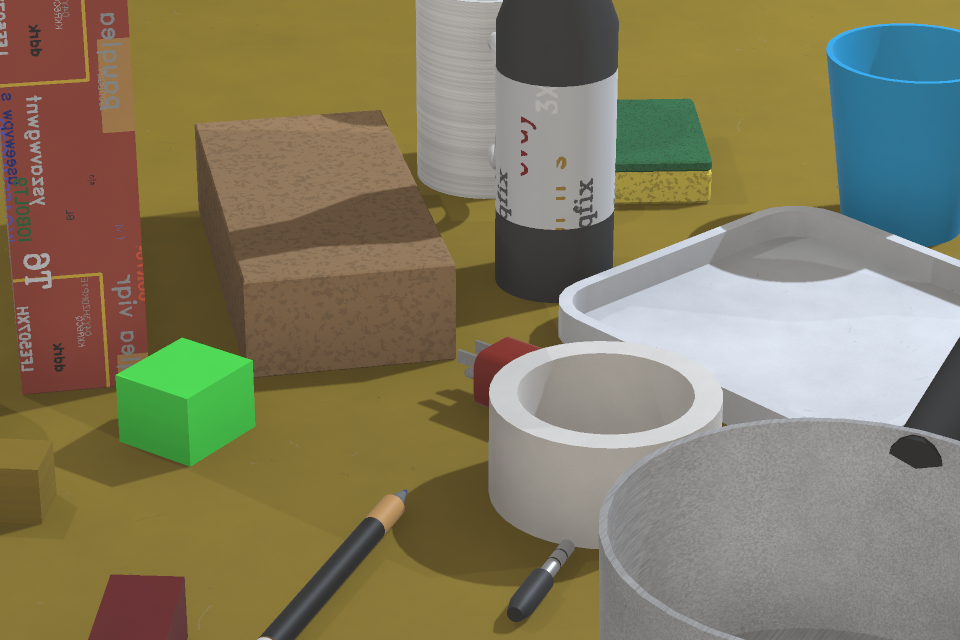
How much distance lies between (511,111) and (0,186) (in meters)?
0.327

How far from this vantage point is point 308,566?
1.102 m

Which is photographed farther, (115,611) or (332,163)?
(332,163)

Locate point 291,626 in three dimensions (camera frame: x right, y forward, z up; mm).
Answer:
(-74, 1043, -120)

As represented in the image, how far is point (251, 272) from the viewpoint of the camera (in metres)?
1.243

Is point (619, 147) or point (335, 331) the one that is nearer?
point (335, 331)

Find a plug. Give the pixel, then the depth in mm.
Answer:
(538, 584), 1071 mm

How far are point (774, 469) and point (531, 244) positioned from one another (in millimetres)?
325

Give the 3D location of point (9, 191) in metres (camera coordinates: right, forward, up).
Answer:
(-0.211, 1.196, 0.058)

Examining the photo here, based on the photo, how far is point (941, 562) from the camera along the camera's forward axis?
102.0cm

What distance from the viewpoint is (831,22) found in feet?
5.616

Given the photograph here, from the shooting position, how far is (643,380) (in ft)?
3.850

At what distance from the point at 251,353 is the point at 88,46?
0.169 m

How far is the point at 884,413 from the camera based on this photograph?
121.9 cm

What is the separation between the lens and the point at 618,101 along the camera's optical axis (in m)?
1.514

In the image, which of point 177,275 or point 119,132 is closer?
point 119,132

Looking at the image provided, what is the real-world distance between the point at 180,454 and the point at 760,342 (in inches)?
11.49

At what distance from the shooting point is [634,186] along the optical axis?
1.438m
